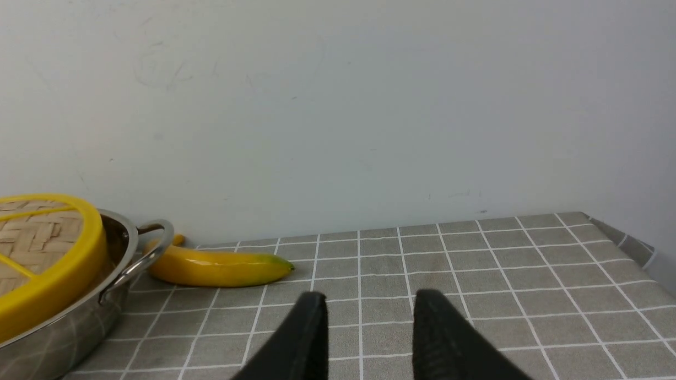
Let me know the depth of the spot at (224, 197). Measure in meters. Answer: Its depth is about 0.595 m.
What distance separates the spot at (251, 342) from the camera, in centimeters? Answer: Looks like 42.7 cm.
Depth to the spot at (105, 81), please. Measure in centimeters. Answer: Somewhere near 54.2 cm.
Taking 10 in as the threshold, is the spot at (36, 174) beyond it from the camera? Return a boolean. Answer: True
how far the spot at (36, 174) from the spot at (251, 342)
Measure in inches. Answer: About 13.6 in, straight-line.
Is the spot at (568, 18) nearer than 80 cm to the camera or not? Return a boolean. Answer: True
